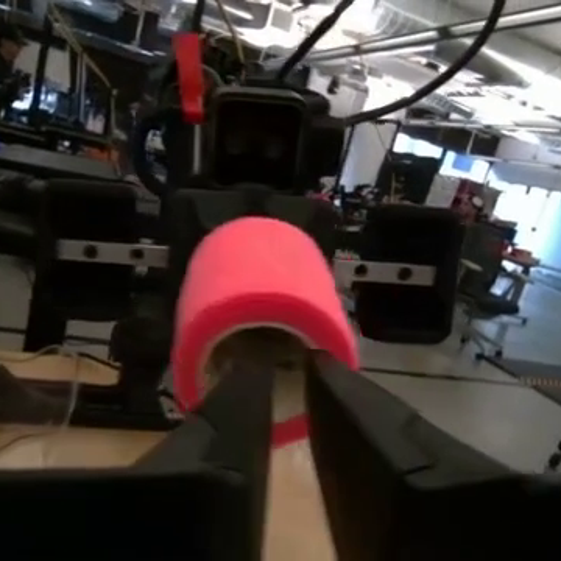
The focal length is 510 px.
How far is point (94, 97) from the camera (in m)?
3.93
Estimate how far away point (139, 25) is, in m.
4.75
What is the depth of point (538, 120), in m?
5.03
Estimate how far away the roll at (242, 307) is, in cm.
12.5
